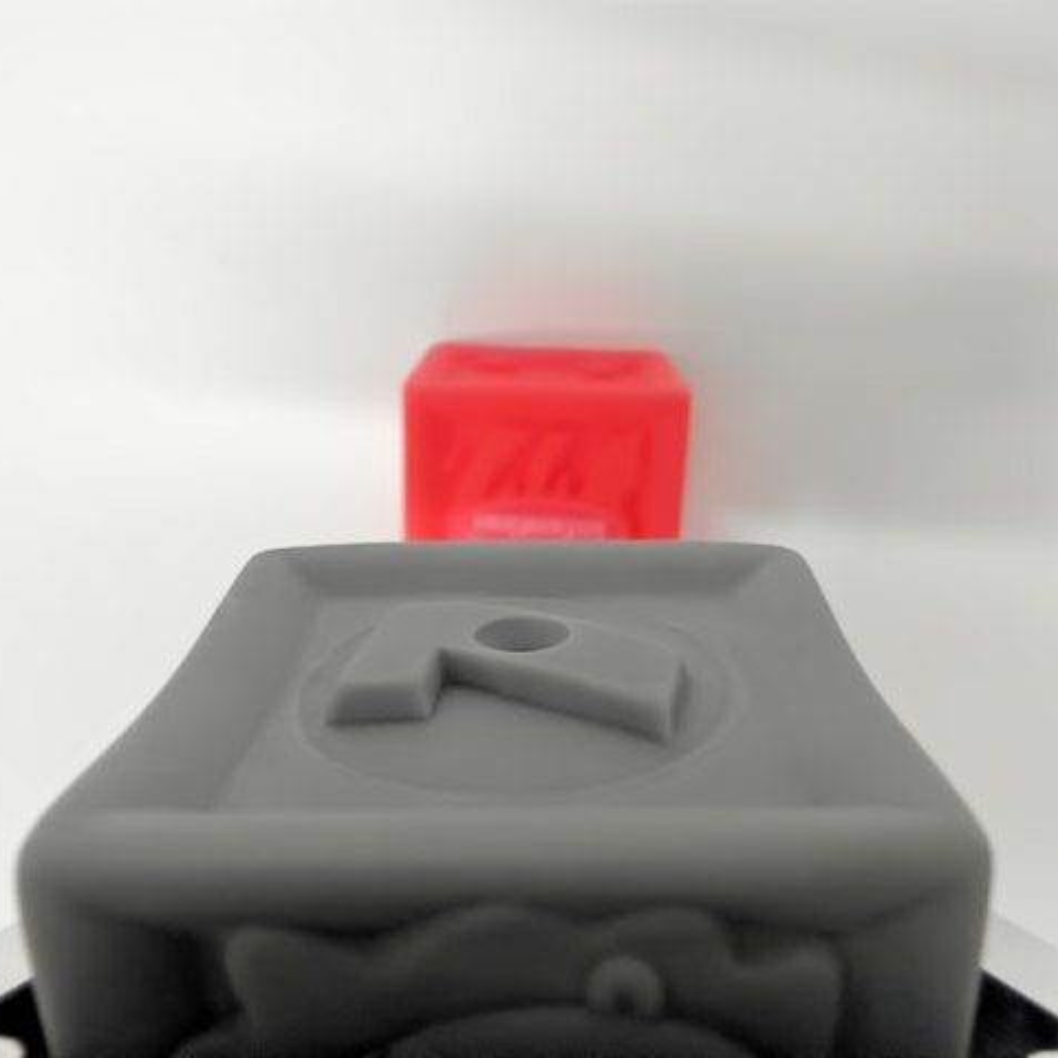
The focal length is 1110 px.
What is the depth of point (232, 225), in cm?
25.0
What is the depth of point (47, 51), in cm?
24.0
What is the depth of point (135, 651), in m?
0.280
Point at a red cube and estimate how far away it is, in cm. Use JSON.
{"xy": [527, 441], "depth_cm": 21.1}
